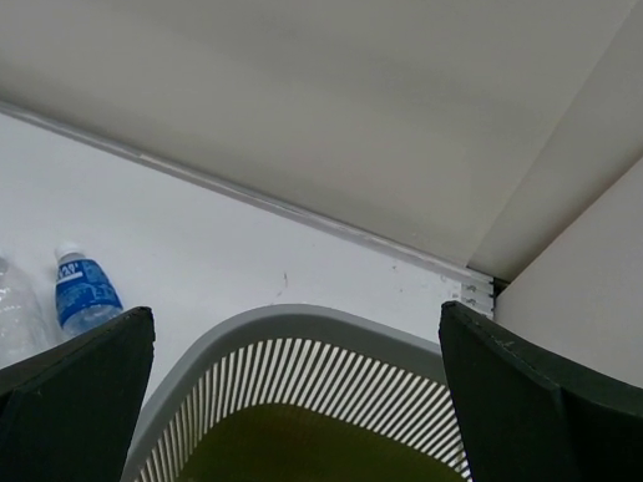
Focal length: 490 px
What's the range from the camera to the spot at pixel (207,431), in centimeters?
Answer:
31.8
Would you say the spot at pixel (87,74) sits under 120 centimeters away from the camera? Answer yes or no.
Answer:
yes
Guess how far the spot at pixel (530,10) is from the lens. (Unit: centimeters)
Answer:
57.0
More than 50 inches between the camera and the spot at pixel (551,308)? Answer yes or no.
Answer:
no
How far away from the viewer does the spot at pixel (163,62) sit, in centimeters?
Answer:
72.8
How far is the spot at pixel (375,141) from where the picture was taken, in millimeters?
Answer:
726
